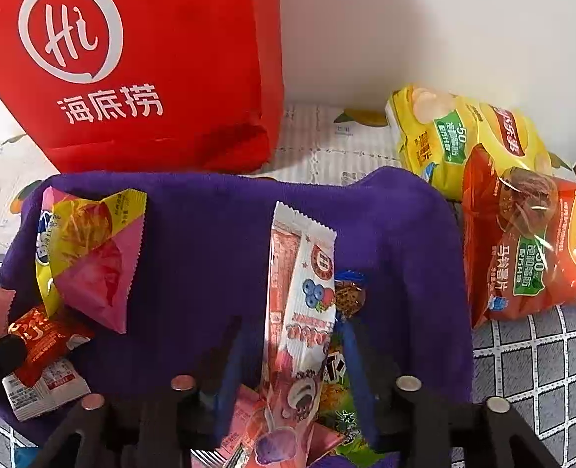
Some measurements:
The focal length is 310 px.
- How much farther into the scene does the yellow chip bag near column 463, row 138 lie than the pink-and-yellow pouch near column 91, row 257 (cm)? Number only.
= 3.1
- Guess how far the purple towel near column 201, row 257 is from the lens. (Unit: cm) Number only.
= 20.3
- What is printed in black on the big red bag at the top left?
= The printing on it is white, not black.
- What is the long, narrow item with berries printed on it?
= A wrapped snack packet
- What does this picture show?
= Black gripper fingers reach over a purple cloth with colourful snack packets on it, with more packets and a big red bag around its edges.
